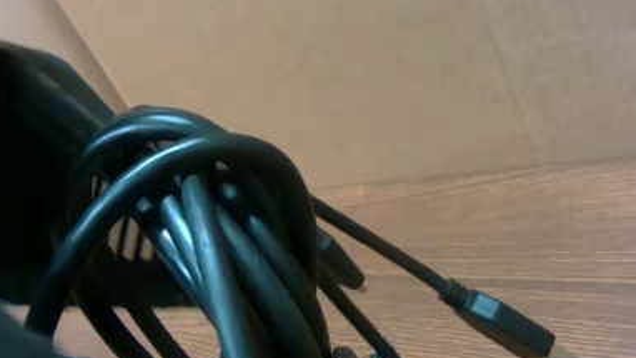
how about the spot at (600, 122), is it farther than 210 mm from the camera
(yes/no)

yes

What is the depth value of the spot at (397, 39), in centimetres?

Maybe 56.6 cm.

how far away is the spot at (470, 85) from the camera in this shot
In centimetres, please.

I'd estimate 55.5 cm.

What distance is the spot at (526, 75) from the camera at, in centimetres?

It's about 51.5 cm away.

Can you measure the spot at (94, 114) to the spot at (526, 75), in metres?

My estimate is 0.469 m.

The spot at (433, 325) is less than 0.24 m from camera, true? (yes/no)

no

